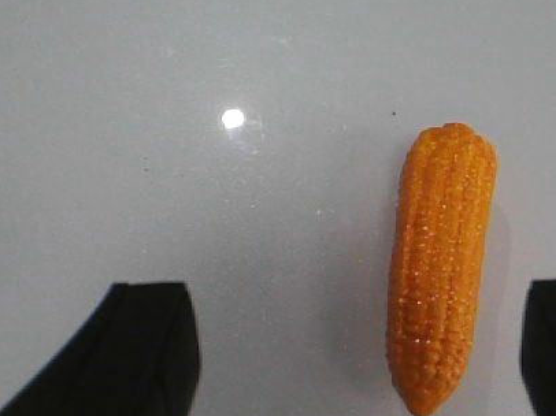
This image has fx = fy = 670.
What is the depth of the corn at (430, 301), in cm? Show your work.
Actual span ≈ 13.6 cm
Endpoints: (415, 415), (455, 123)
Span in the image = √((455 − 415)² + (415 − 123)²) = 295 px
Depth = focal length × actual span / span in the image = 670 × 13.6 / 295 = 30.9 cm
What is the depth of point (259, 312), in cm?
33.0
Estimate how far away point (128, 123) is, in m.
0.382
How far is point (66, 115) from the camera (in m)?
0.384
